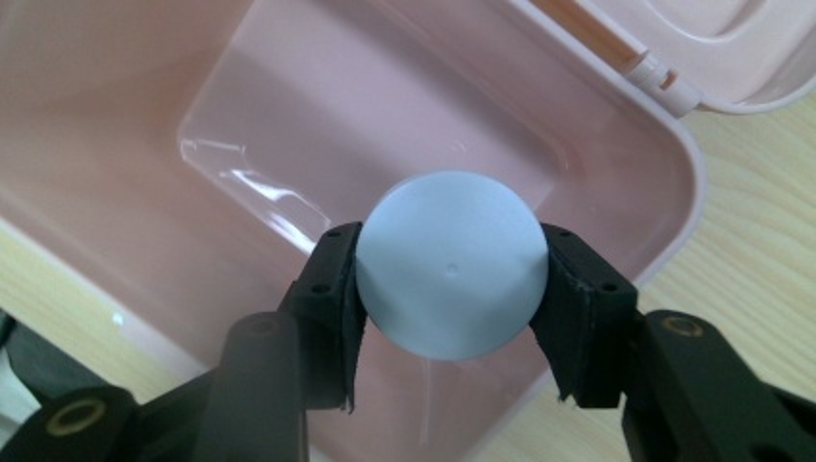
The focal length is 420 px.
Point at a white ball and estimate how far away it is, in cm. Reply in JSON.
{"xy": [451, 245], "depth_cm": 8.7}
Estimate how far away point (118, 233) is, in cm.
17.4
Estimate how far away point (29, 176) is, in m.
0.165
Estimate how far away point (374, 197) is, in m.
0.256
